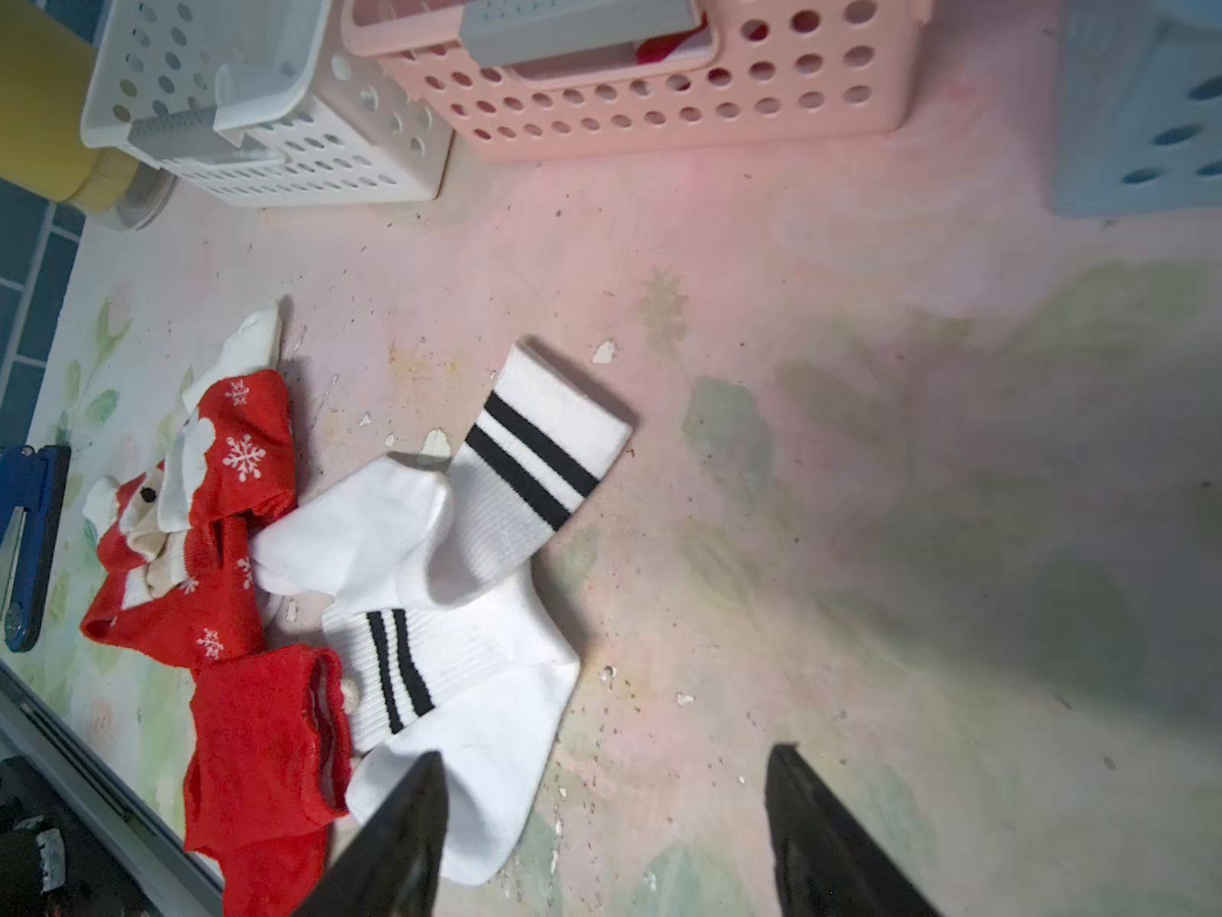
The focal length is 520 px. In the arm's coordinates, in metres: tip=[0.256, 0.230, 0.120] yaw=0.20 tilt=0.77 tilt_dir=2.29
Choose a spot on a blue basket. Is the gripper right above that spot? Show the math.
Blue basket: pixel (1190, 81)
Where the gripper would land: (721, 674)
Gap right in the picture ≈ 0.119 m
Gap up in the picture ≈ 0.132 m
Picture right, in the arm's axes = (cos(yaw), sin(yaw)) = (cos(0.20), sin(0.20)) = (0.980, 0.199)
Picture up, in the arm's axes = (-sin(yaw), cos(yaw)) = (-0.199, 0.980)
Move = gap right * picture right + gap up * picture up = 0.119 * (0.980, 0.199) + 0.132 * (-0.199, 0.980) = (0.090, 0.153) m
Target = tip + move = (0.256, 0.230) + (0.090, 0.153) = (0.346, 0.383) m
Distance to move = sqrt(0.090^2 + 0.153^2) = 0.178 m
Lined up (within 0.02 m)? 0.178 >= 0.02, so no
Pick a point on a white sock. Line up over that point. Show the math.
White sock: pixel (482, 666)
Where the gripper would land: (721, 674)
Gap right in the picture ≈ -0.106 m
Gap up in the picture ≈ -0.005 m
Picture right, in the arm's axes = (cos(yaw), sin(yaw)) = (cos(0.20), sin(0.20)) = (0.980, 0.199)
Picture up, in the arm's axes = (-sin(yaw), cos(yaw)) = (-0.199, 0.980)
Move = gap right * picture right + gap up * picture up = -0.106 * (0.980, 0.199) + (-0.005) * (-0.199, 0.980) = (-0.103, -0.026) m
Target = tip + move = (0.256, 0.230) + (-0.103, -0.026) = (0.153, 0.204) m
Distance to move = sqrt((-0.103)^2 + (-0.026)^2) = 0.106 m
Already lined up (within 0.02 m)? 0.106 >= 0.02, so no
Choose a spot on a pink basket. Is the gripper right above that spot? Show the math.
Pink basket: pixel (793, 68)
Where the gripper would land: (721, 674)
Gap right in the picture ≈ 0.040 m
Gap up in the picture ≈ 0.187 m
Picture right, in the arm's axes = (cos(yaw), sin(yaw)) = (cos(0.20), sin(0.20)) = (0.980, 0.199)
Picture up, in the arm's axes = (-sin(yaw), cos(yaw)) = (-0.199, 0.980)
Move = gap right * picture right + gap up * picture up = 0.040 * (0.980, 0.199) + 0.187 * (-0.199, 0.980) = (0.002, 0.191) m
Target = tip + move = (0.256, 0.230) + (0.002, 0.191) = (0.258, 0.421) m
Distance to move = sqrt(0.002^2 + 0.191^2) = 0.191 m
Lined up (within 0.02 m)? 0.191 >= 0.02, so no
